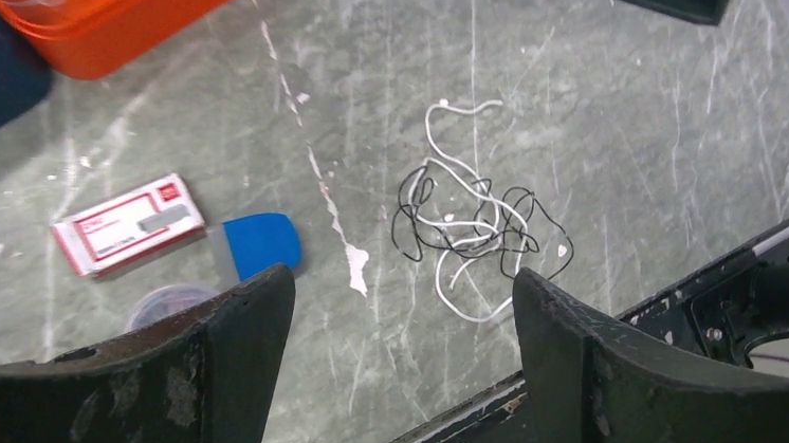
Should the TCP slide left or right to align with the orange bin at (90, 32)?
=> Relative to the gripper, the orange bin is on the left.
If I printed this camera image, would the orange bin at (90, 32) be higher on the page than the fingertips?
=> Yes.
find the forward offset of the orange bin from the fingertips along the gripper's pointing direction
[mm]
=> Along the tool axis, the orange bin sits beyond the tool tip by 159 millimeters.
